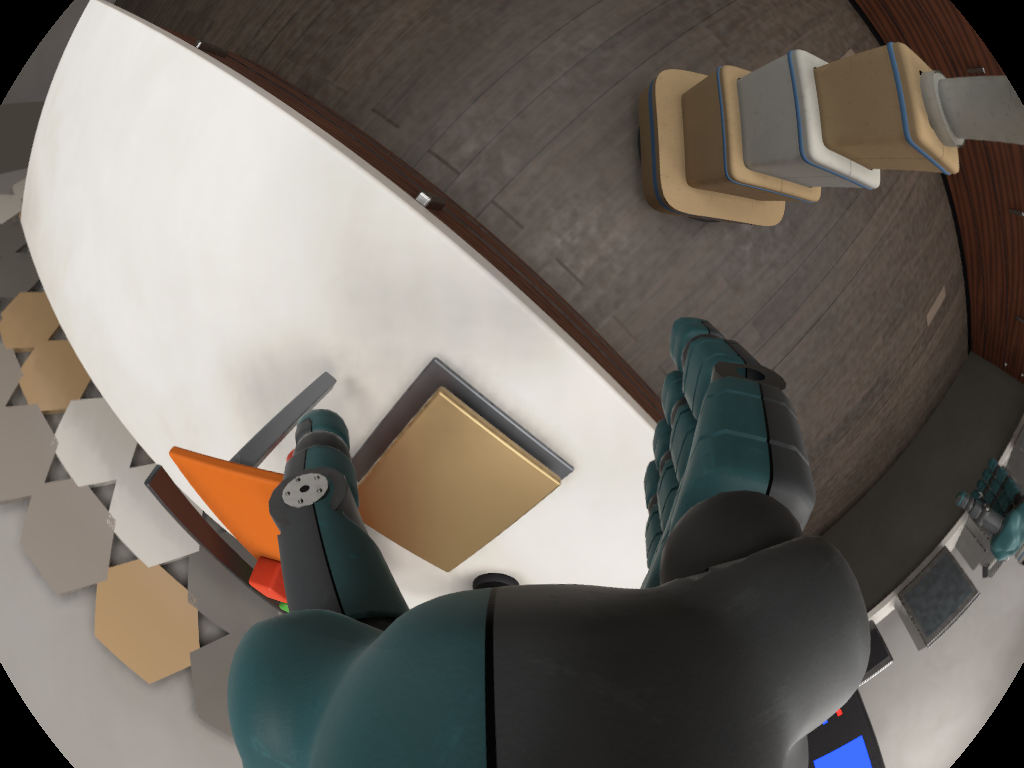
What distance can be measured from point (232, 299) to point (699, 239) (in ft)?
4.510

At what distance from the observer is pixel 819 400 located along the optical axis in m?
1.370

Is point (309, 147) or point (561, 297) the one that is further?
point (561, 297)

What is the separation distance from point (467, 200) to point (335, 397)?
98.0 centimetres

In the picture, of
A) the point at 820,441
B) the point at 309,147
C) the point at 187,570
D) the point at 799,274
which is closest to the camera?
the point at 309,147

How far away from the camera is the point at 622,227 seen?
1115 mm

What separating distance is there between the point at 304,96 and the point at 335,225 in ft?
3.214

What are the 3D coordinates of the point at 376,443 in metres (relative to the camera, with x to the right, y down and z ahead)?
(-0.156, 0.068, 0.380)

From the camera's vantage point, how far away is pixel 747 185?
25.16 inches

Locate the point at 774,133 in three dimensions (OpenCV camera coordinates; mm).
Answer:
(549, -524, 453)

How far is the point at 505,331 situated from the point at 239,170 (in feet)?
1.160

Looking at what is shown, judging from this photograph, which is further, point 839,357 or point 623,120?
point 839,357

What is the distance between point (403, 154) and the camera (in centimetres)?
102.1

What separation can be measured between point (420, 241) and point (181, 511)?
318mm

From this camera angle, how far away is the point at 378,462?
0.335 metres

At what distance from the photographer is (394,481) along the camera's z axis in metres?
0.343

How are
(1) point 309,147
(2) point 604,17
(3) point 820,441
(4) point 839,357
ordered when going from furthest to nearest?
(3) point 820,441 > (4) point 839,357 > (2) point 604,17 > (1) point 309,147

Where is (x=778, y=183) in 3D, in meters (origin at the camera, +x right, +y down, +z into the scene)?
(0.673, -0.506, 0.603)

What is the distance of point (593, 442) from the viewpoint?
1.236ft

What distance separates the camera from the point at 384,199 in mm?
275

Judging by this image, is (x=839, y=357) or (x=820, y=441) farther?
(x=820, y=441)

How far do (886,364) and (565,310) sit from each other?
215.6cm

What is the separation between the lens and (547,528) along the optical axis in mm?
438
